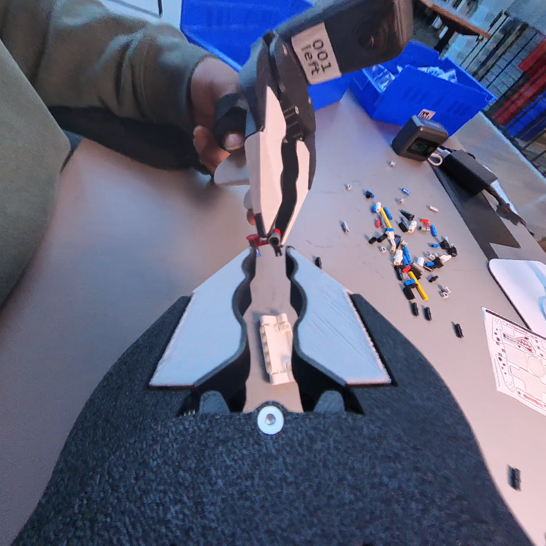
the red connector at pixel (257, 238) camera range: 15.6 centimeters
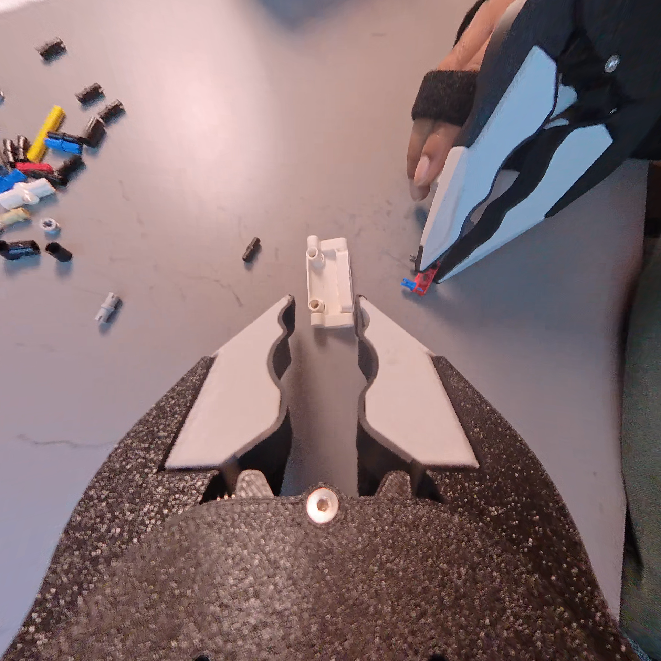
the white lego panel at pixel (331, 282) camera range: 16.8 centimeters
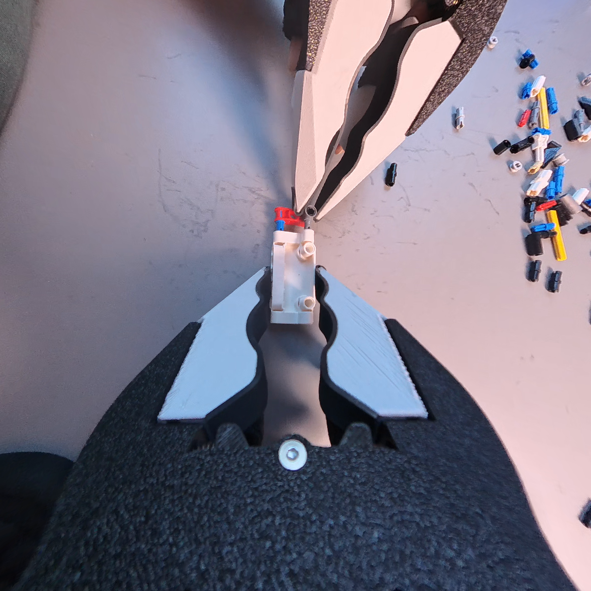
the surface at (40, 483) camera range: 11.0 centimeters
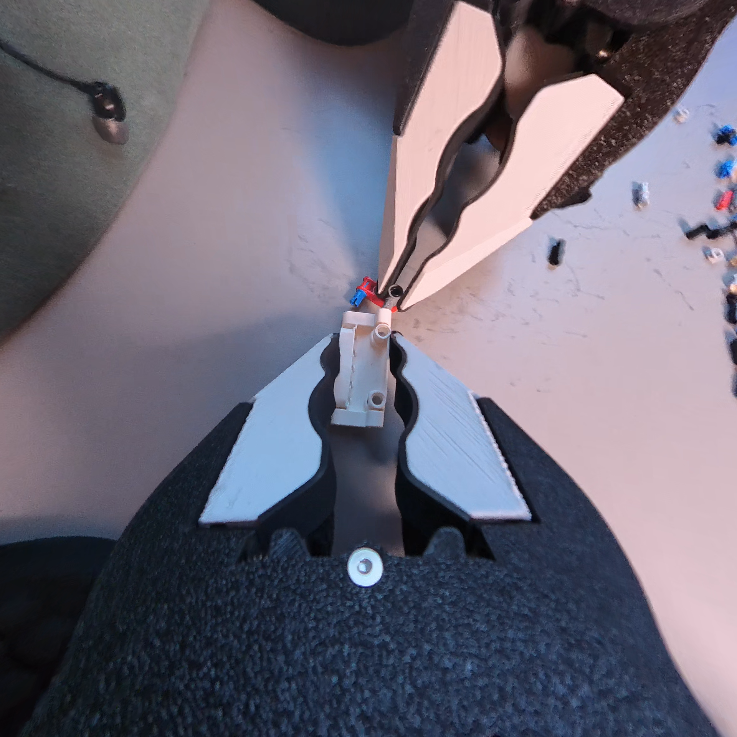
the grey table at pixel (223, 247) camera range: 16.4 centimeters
